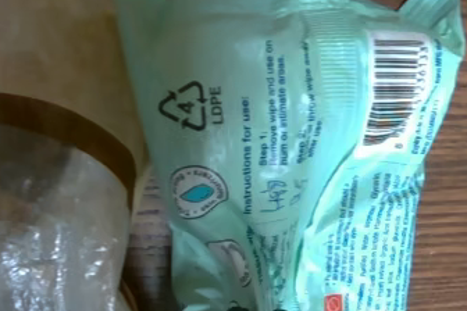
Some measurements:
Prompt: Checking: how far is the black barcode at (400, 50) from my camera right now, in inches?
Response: 3.7 in

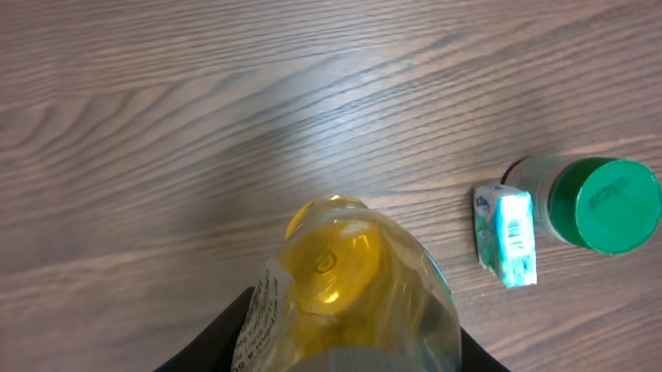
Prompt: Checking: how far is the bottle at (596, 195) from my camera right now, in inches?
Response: 8.8 in

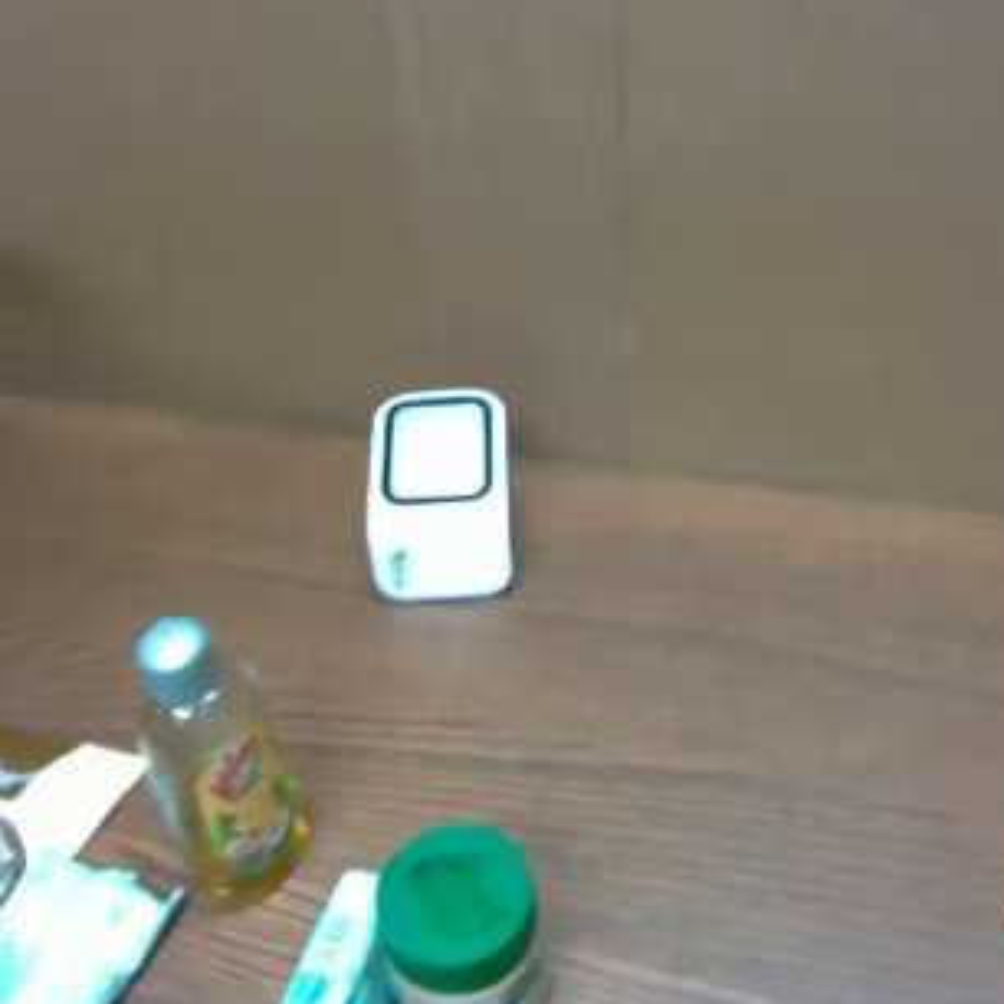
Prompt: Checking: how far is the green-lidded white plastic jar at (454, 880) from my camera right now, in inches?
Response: 17.4 in

